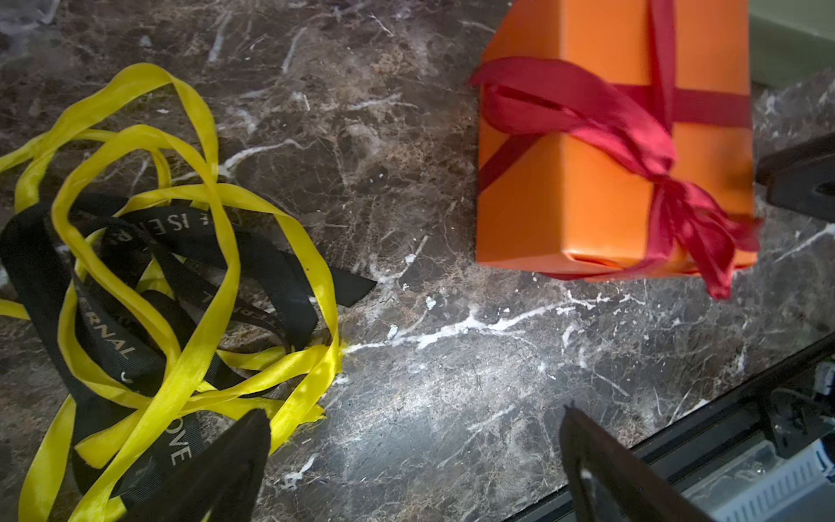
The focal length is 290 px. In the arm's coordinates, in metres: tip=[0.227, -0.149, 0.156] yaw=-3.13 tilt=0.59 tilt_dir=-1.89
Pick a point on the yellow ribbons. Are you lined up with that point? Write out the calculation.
Yellow ribbons: pixel (190, 362)
Where the gripper would land: (376, 342)
Error right in the picture ~ -0.116 m
Error up in the picture ~ -0.001 m
Picture right, in the arm's axes = (cos(yaw), sin(yaw)) = (cos(-3.13), sin(-3.13)) = (-1.000, -0.012)
Picture up, in the arm's axes = (-sin(yaw), cos(yaw)) = (0.012, -1.000)
Move = error right * picture right + error up * picture up = -0.116 * (-1.000, -0.012) + (-0.001) * (0.012, -1.000) = (0.116, 0.002) m
Target = tip + move = (0.227, -0.149) + (0.116, 0.002) = (0.343, -0.147) m
Length of the move = sqrt(0.116**2 + 0.002**2) = 0.116 m
Lined up (within 0.02 m)? 0.116 >= 0.02, so no
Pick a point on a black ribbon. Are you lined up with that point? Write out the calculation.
Black ribbon: pixel (270, 275)
Where the gripper would land: (376, 342)
Error right in the picture ~ -0.081 m
Error up in the picture ~ 0.051 m
Picture right, in the arm's axes = (cos(yaw), sin(yaw)) = (cos(-3.13), sin(-3.13)) = (-1.000, -0.012)
Picture up, in the arm's axes = (-sin(yaw), cos(yaw)) = (0.012, -1.000)
Move = error right * picture right + error up * picture up = -0.081 * (-1.000, -0.012) + 0.051 * (0.012, -1.000) = (0.082, -0.050) m
Target = tip + move = (0.227, -0.149) + (0.082, -0.050) = (0.309, -0.199) m
Length of the move = sqrt(0.082**2 + (-0.050)**2) = 0.096 m
Lined up (within 0.02 m)? 0.096 >= 0.02, so no
